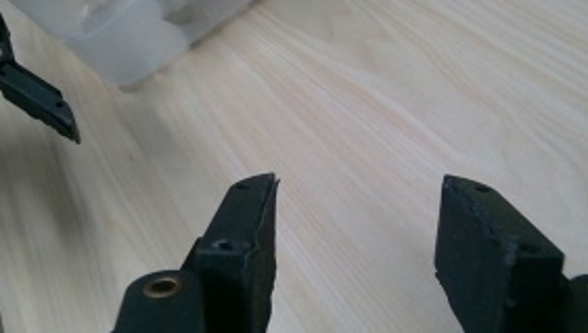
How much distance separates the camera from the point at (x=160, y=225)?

0.241 metres

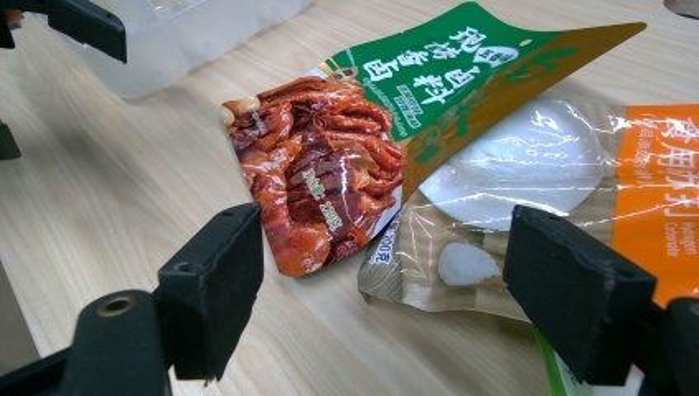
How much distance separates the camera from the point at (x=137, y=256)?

0.203 metres

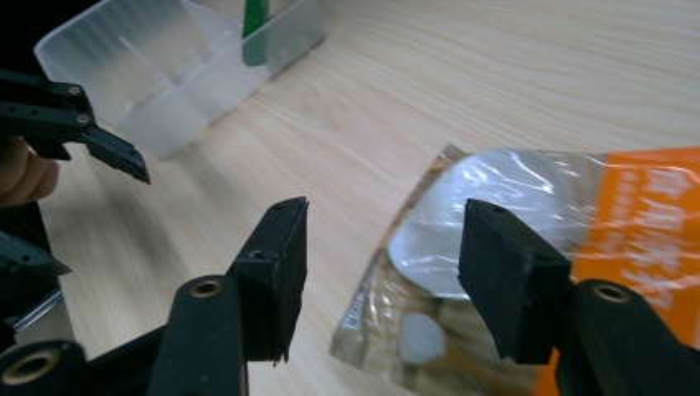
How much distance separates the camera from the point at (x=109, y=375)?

0.059 metres

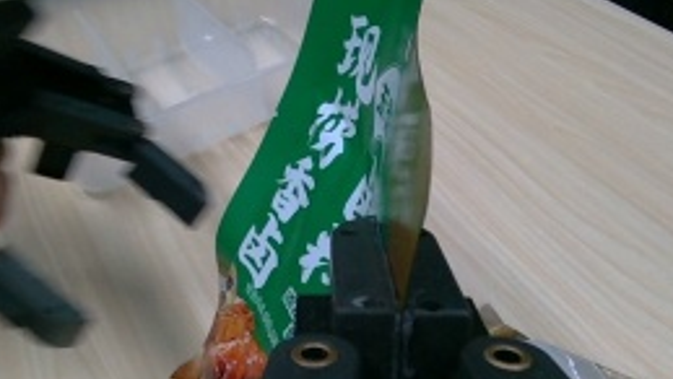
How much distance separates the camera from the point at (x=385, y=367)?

0.076 metres

